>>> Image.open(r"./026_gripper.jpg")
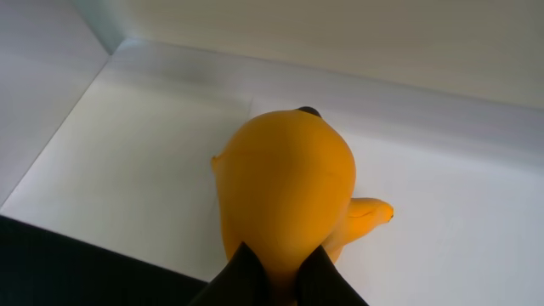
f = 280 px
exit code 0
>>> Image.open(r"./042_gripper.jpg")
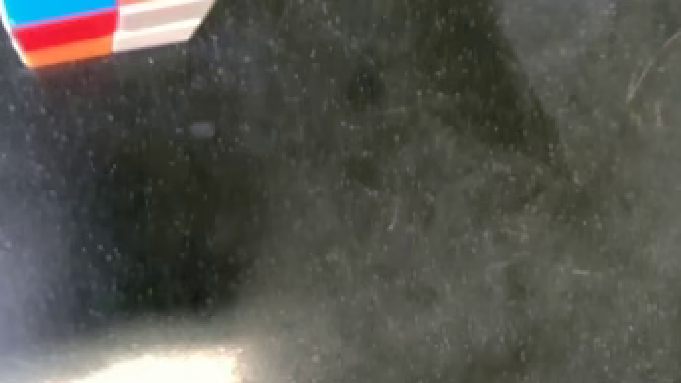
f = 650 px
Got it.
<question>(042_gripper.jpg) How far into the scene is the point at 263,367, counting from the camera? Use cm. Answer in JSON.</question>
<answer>{"result_cm": 20.1}</answer>
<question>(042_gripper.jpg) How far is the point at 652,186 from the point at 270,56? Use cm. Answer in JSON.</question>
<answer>{"result_cm": 15.3}</answer>
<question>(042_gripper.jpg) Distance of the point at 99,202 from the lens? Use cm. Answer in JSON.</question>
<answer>{"result_cm": 18.5}</answer>
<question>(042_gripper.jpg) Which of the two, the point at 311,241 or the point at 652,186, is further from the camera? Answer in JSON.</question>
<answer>{"result": "point at 652,186"}</answer>
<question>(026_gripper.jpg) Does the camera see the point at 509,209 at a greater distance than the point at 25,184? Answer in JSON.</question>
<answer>{"result": false}</answer>
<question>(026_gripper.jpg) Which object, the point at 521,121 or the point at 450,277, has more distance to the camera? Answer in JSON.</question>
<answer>{"result": "point at 521,121"}</answer>
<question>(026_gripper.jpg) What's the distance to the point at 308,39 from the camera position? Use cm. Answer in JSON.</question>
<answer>{"result_cm": 23.8}</answer>
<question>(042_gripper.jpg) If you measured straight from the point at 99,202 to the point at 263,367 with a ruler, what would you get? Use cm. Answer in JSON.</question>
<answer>{"result_cm": 7.2}</answer>
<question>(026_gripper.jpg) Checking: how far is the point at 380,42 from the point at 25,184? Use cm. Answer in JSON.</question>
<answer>{"result_cm": 31.0}</answer>
